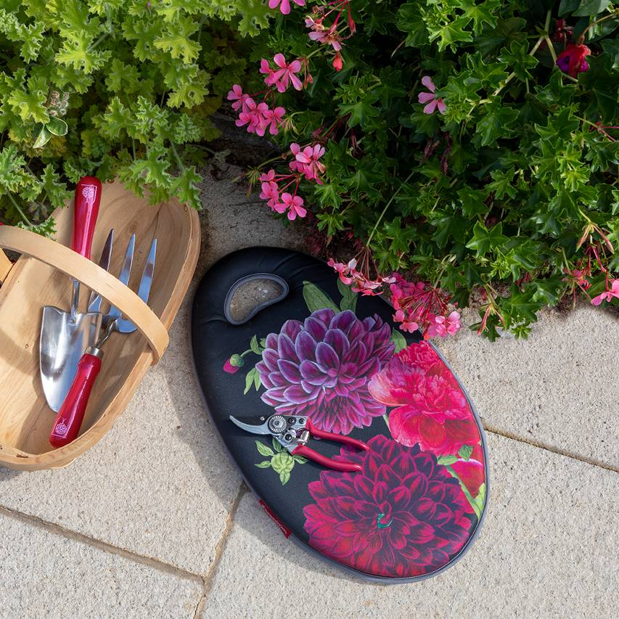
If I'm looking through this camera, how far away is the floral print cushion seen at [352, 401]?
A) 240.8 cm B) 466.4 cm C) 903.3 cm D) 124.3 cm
D
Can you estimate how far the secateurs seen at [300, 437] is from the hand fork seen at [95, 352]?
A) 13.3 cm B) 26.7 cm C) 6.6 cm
B
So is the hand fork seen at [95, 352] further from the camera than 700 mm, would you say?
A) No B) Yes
B
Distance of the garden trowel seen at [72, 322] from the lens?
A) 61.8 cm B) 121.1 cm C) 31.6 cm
B
